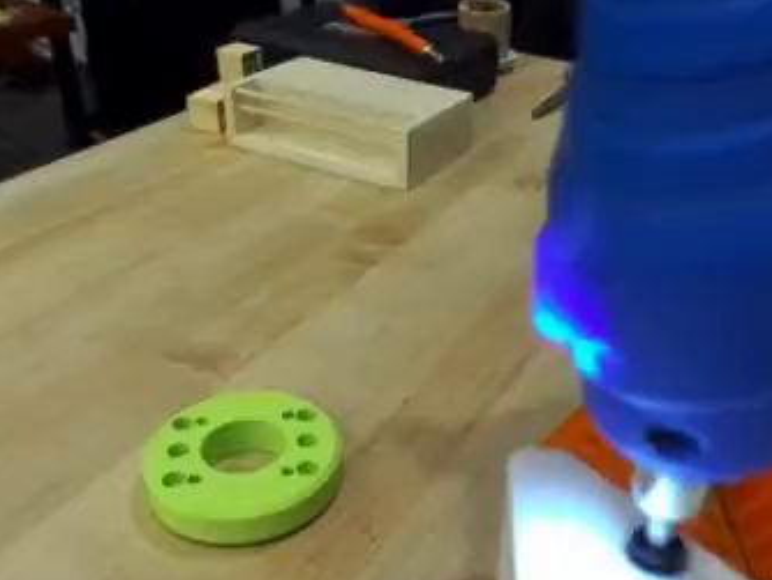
Q1. Estimate the camera's range to the lime-green disc at pixel x=227, y=502.
A1. ~14.1 inches.

Q2. Determine whether the lime-green disc at pixel x=227, y=502 is narrower than 2.5 inches.
A2. No.

